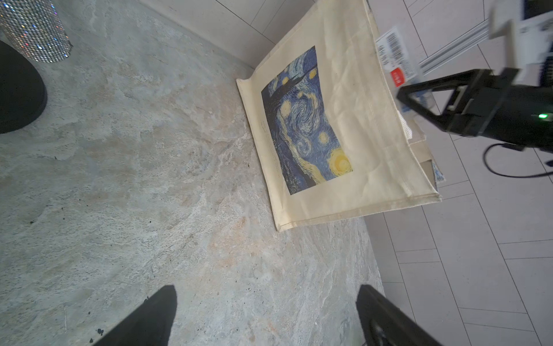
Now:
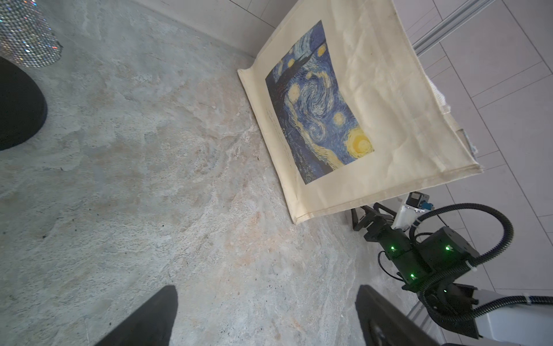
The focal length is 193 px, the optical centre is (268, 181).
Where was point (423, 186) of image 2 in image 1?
[392, 207]
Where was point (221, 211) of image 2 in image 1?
[208, 212]
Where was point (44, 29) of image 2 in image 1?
[58, 30]
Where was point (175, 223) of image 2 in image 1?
[162, 221]
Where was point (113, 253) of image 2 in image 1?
[99, 244]
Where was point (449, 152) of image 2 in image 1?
[415, 179]
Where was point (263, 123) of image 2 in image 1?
[256, 132]
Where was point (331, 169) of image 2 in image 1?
[314, 183]
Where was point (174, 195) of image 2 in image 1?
[163, 194]
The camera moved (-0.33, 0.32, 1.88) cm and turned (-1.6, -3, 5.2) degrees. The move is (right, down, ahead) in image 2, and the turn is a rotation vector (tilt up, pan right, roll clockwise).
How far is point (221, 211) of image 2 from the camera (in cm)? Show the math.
In image 1: (208, 212)
Lens distortion: small
Without the rotation = (208, 212) rotated by (1.6, 3, -5.2) degrees = (222, 211)
Shift in x = 222 - 221 = 1 px, too small to triangulate
Estimated depth ≈ 31.5 cm
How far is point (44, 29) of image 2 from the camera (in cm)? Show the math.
In image 1: (58, 30)
Lens distortion: small, but non-square pixels can throw off triangulation
Estimated depth ≈ 15.5 cm
